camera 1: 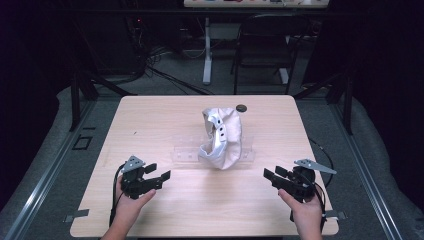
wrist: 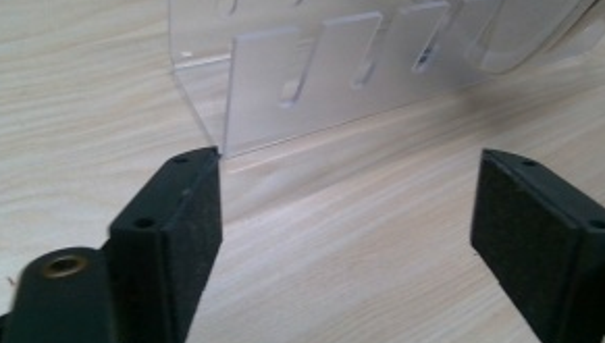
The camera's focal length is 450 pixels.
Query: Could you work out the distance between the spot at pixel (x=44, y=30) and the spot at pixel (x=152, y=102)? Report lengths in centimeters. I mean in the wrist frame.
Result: 7.3 cm
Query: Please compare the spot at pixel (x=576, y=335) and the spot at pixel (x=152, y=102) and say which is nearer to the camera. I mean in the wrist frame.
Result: the spot at pixel (x=576, y=335)
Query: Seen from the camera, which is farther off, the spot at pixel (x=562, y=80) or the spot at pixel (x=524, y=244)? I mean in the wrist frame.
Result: the spot at pixel (x=562, y=80)
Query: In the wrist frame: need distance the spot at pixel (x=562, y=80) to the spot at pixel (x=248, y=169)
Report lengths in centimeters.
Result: 23.5 cm
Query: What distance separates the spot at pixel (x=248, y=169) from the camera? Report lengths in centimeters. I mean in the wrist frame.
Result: 20.8 cm
